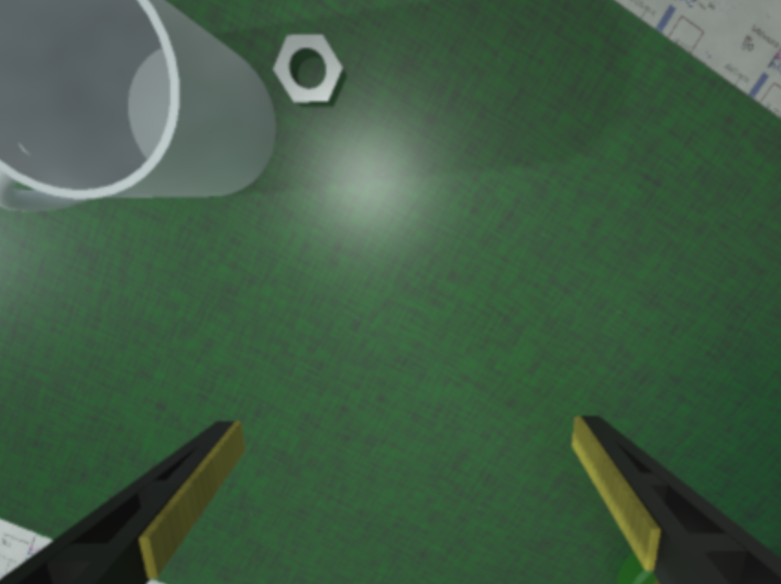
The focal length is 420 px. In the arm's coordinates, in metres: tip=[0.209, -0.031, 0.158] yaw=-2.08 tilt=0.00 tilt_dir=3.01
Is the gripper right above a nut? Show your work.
Nut: at (292, 64)
Spot straight below the gripper: (418, 281)
Gap right in the image ≈ -0.067 m
Gap up in the image ≈ 0.125 m
Image right, in the arm's axes = (cos(yaw), sin(yaw)) = (cos(-2.08), sin(-2.08)) = (-0.487, -0.873)
Image up, in the arm's axes = (-sin(yaw), cos(yaw)) = (0.873, -0.487)
Move = gap right × image right + gap up × image up = -0.067 × (-0.487, -0.873) + 0.125 × (0.873, -0.487) = (0.142, -0.002) m
Goal = tip + move = (0.209, -0.031) + (0.142, -0.002) = (0.351, -0.033) m
Length of the move = √(0.142² + (-0.002)²) = 0.142 m
Lined up (within 0.02 m)? 0.142 ≥ 0.02, so no
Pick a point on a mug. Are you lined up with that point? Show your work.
Mug: at (99, 88)
Spot straight below the gripper: (418, 281)
Gap right in the image ≈ -0.165 m
Gap up in the image ≈ 0.111 m
Image right, in the arm's axes = (cos(yaw), sin(yaw)) = (cos(-2.08), sin(-2.08)) = (-0.487, -0.873)
Image up, in the arm's axes = (-sin(yaw), cos(yaw)) = (0.873, -0.487)
Move = gap right × image right + gap up × image up = -0.165 × (-0.487, -0.873) + 0.111 × (0.873, -0.487) = (0.177, 0.090) m
Goal = tip + move = (0.209, -0.031) + (0.177, 0.090) = (0.386, 0.059) m
Length of the move = √(0.177² + 0.090²) = 0.199 m
Lined up (within 0.02 m)? 0.199 ≥ 0.02, so no
